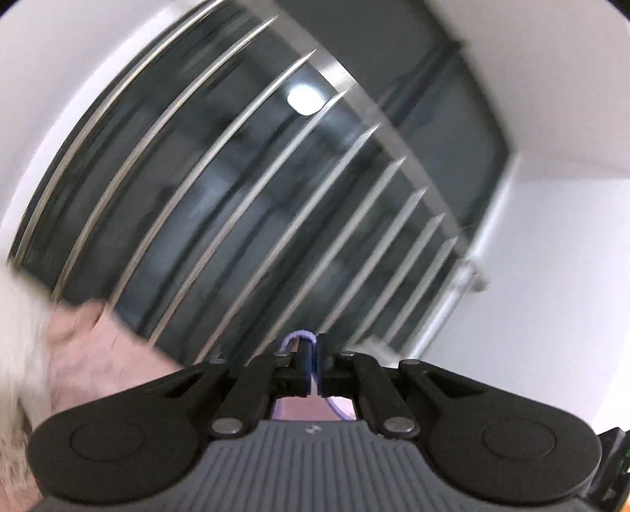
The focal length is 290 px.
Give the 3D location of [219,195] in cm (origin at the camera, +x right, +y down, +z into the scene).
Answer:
(-22.9, -17.5, 67.4)

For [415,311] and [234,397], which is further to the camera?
[415,311]

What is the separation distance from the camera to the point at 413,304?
3.316 ft

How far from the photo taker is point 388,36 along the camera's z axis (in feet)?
2.57

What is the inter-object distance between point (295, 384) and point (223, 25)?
831 millimetres

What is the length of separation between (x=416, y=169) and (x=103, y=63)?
0.91 meters

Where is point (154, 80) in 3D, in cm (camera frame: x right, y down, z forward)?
(-38.1, -44.5, 51.8)

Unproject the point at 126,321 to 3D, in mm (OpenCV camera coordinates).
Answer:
(-467, 133, 619)

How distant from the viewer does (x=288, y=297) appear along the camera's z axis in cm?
79.7

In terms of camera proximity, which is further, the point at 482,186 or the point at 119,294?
the point at 482,186

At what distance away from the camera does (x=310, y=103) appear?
68.8 centimetres

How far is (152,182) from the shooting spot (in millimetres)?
577

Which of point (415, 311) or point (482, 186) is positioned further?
point (482, 186)

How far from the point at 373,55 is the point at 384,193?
0.49 m

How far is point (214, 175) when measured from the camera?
65.2 cm

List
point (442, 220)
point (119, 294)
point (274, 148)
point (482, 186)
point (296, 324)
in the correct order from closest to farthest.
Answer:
1. point (119, 294)
2. point (274, 148)
3. point (296, 324)
4. point (442, 220)
5. point (482, 186)

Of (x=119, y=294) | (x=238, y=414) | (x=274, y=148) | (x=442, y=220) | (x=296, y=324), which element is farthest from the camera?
(x=442, y=220)

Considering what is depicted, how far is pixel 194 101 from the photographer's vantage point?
0.57 metres

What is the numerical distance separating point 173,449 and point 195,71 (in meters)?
0.76

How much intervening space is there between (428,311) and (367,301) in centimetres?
32.3

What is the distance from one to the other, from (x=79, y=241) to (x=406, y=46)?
1.18 metres

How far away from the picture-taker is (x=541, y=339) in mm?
906

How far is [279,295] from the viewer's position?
82.2 centimetres
